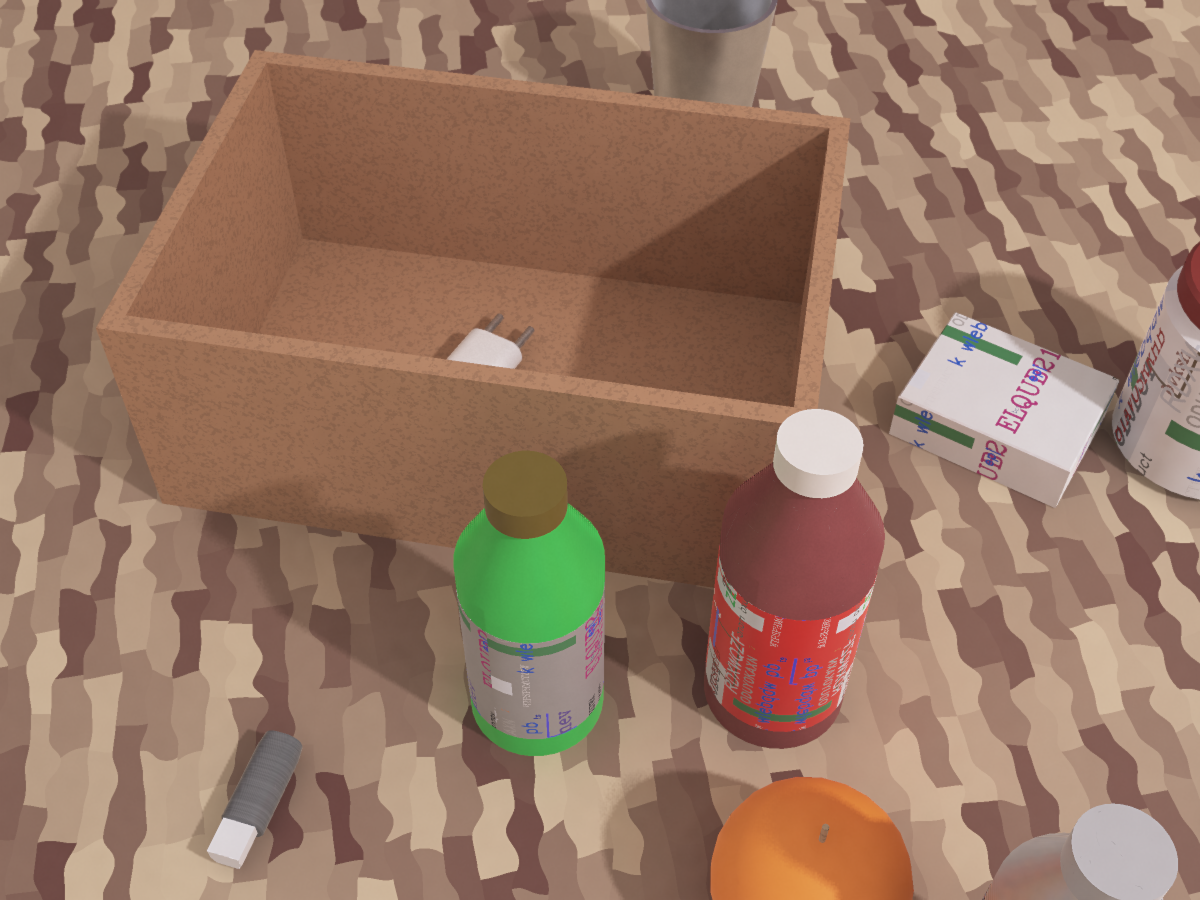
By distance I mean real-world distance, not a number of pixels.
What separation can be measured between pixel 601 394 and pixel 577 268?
0.737ft

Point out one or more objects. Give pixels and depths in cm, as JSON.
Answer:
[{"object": "bottle", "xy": [793, 586], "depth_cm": 51.6}, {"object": "box", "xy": [1003, 408], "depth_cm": 69.0}]

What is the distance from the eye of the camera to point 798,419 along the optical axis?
19.82 inches

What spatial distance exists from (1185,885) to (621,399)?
29.6cm

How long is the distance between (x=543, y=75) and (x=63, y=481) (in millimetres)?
400

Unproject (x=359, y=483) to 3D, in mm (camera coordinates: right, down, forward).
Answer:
(-109, 15, 646)

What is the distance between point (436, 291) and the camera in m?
0.778

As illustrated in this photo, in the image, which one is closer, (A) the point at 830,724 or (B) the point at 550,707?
(B) the point at 550,707

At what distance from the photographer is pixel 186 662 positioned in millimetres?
631

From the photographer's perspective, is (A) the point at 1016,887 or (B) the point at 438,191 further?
(B) the point at 438,191

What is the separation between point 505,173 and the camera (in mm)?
741

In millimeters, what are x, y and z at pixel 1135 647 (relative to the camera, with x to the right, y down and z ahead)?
(239, 88, 639)

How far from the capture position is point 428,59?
3.015 feet

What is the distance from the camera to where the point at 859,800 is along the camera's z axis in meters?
0.524

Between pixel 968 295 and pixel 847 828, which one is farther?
pixel 968 295

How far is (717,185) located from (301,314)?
232 millimetres

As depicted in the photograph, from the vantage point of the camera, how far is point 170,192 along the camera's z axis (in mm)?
834

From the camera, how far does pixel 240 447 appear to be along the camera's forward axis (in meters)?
0.641
